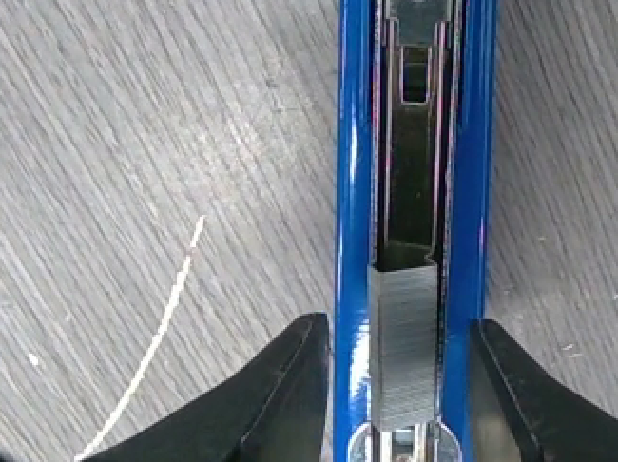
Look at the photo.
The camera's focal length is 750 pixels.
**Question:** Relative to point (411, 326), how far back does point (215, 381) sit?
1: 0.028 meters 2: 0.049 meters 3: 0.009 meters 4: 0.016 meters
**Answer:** 2

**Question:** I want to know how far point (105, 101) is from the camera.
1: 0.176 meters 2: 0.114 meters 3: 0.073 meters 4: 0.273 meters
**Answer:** 1

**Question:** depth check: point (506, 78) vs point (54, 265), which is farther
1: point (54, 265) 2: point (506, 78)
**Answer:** 1

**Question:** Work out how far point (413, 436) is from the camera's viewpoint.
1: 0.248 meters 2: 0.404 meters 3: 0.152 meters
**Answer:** 3

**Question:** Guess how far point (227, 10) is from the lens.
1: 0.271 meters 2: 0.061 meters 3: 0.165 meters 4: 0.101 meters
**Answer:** 3

